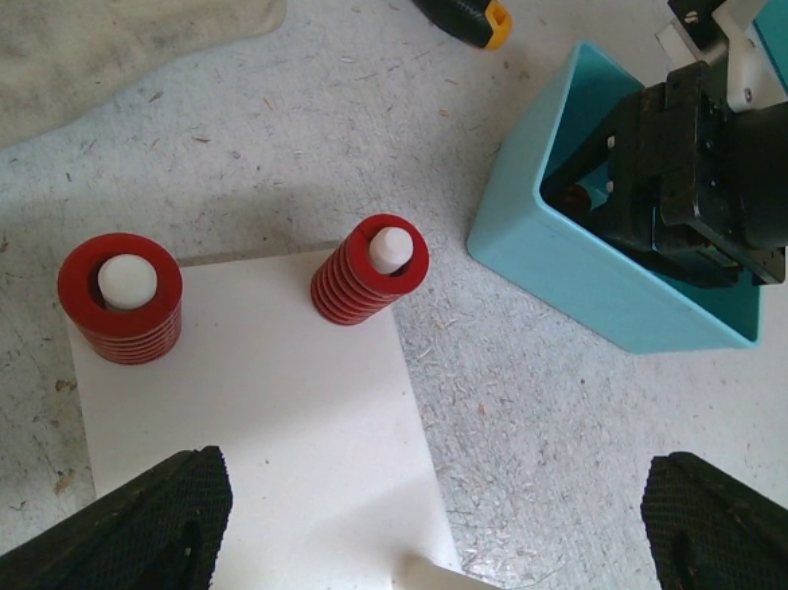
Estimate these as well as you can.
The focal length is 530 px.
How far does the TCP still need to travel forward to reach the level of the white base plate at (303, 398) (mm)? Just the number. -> 99
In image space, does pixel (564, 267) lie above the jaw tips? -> yes
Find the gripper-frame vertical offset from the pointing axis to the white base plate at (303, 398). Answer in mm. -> down by 54
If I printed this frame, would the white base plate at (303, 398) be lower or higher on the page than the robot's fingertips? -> higher
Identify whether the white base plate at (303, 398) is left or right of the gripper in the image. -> left
